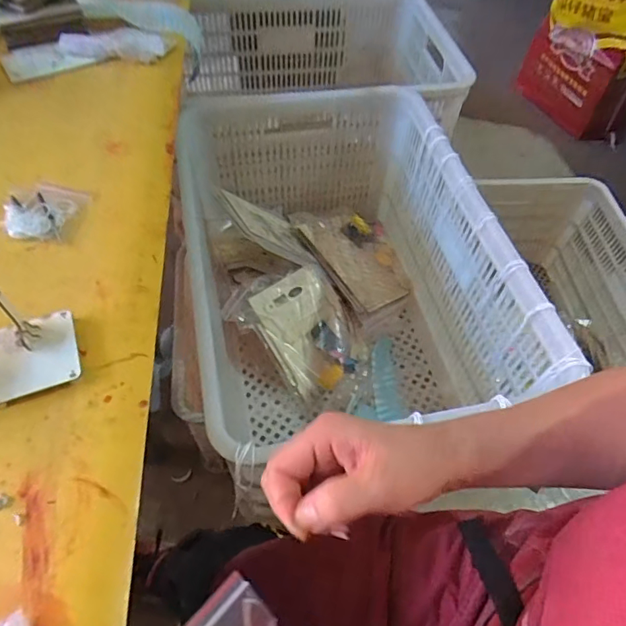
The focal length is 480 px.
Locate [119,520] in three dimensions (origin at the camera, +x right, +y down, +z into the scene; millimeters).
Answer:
(-144, 154, 354)

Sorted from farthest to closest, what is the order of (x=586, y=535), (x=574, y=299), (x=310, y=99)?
(x=574, y=299) → (x=310, y=99) → (x=586, y=535)

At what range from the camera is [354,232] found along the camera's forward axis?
99.2 cm

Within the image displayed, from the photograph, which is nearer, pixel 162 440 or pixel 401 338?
pixel 401 338

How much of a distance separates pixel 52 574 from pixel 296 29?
3.912ft

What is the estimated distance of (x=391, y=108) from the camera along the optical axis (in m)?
0.855

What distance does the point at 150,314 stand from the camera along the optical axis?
45.9 centimetres

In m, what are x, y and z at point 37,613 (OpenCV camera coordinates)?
(-0.179, 0.196, 0.310)

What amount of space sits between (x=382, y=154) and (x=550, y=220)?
1.970ft

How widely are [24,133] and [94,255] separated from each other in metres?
0.244

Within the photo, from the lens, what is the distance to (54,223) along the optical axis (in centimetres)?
50.6

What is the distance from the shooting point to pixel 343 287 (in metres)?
0.888

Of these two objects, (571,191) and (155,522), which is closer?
(155,522)

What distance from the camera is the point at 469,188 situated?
68.6 cm

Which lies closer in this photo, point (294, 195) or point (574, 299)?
point (294, 195)

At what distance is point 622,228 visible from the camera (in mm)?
1127

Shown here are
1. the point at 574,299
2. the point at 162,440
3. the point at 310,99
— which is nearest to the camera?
the point at 310,99

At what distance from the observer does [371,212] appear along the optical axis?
1.033 metres

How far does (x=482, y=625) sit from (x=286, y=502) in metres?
0.214

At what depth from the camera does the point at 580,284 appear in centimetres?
124.4

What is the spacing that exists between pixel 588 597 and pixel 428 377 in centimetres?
62.1

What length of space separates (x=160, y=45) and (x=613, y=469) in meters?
0.777

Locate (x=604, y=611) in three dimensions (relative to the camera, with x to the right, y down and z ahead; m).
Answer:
(0.141, 0.144, 0.230)
